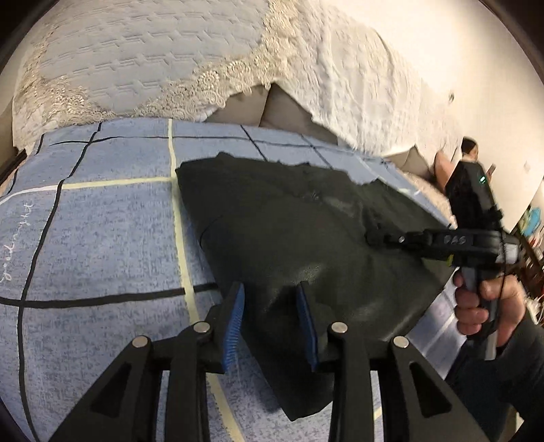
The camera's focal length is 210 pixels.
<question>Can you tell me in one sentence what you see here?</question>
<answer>A dark garment lies on a bed with a blue checked cover and lacy white bedding at the top, while a hand on the right holds a black gripper device against the fabric.</answer>
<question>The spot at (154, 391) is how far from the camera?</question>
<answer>Looks like 0.049 m.</answer>
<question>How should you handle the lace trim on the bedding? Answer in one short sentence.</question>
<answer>Handle it gently and avoid snagging or pulling the lace.</answer>
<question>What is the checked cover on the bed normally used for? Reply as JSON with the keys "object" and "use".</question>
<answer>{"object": "checked bed cover", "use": "covering a bed"}</answer>
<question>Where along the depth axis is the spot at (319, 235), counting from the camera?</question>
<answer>0.167 m.</answer>
